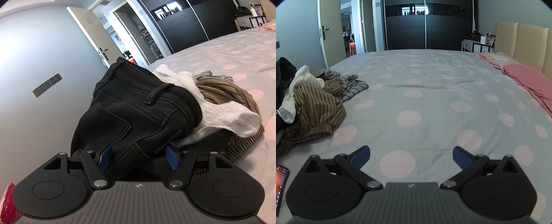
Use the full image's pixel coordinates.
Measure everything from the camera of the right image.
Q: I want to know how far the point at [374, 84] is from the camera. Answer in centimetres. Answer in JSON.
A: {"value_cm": 55.8}
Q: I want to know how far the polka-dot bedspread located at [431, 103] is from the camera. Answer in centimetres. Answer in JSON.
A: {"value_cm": 42.7}
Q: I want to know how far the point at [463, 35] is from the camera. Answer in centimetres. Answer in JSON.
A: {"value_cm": 190.4}
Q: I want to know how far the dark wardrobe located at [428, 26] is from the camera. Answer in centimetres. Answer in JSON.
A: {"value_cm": 190.6}
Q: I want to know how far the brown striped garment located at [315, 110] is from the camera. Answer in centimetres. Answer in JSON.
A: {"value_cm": 27.2}
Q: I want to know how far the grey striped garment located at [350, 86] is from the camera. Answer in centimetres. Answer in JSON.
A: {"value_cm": 50.1}
